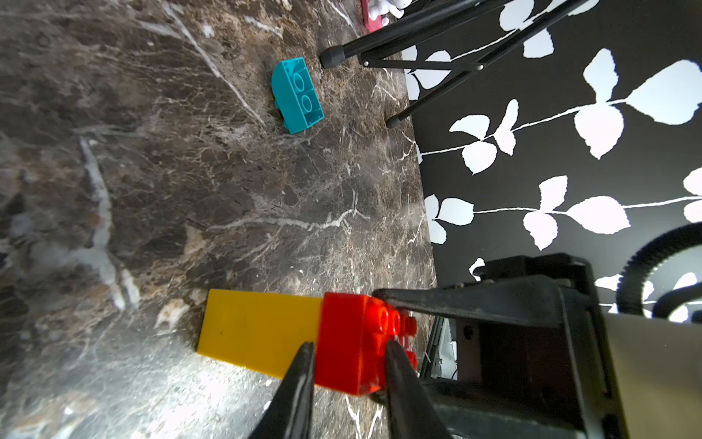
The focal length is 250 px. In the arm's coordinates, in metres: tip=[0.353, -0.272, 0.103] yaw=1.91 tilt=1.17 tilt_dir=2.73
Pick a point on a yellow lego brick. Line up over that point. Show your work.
Yellow lego brick: at (257, 326)
Spot straight below the gripper: (345, 352)
Gap right in the image: about -0.005 m
Gap up in the image: about 0.006 m
Image right, in the arm's axes = (cos(yaw), sin(yaw)) = (cos(1.91), sin(1.91)) = (-0.333, 0.943)
Image up, in the arm's axes = (-sin(yaw), cos(yaw)) = (-0.943, -0.333)
Move = gap right * image right + gap up * image up = -0.005 * (-0.333, 0.943) + 0.006 * (-0.943, -0.333) = (-0.004, -0.007) m
Target = tip + move = (0.353, -0.272) + (-0.004, -0.007) = (0.349, -0.279) m
Distance to move = sqrt((-0.004)^2 + (-0.007)^2) = 0.008 m
Lined up before the move (within 0.02 m)? 0.008 < 0.02, so yes
